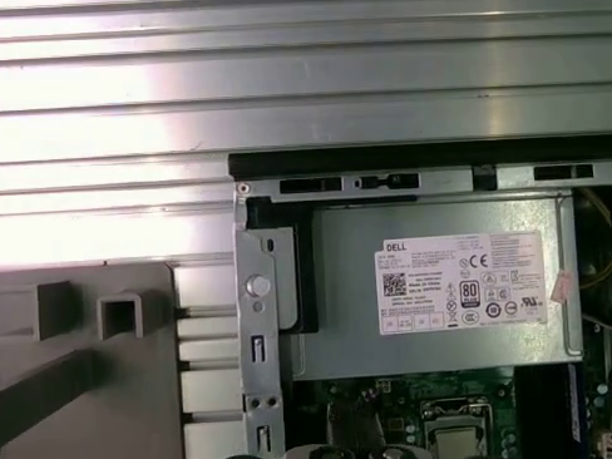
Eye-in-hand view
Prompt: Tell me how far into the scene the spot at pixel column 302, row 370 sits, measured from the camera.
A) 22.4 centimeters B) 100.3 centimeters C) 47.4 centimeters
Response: A

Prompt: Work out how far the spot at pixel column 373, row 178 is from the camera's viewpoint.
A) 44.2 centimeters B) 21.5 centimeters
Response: B

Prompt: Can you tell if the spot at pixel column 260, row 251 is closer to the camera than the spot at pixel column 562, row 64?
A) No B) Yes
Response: B

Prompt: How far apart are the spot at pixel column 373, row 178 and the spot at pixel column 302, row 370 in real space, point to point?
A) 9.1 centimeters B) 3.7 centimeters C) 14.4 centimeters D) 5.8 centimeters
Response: A

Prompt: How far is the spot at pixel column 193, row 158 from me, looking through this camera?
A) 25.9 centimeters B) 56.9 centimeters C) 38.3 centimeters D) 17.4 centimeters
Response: C

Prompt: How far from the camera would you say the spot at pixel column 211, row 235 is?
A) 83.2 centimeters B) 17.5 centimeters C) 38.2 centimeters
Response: C

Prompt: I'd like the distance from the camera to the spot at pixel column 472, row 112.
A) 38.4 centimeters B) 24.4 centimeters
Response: A

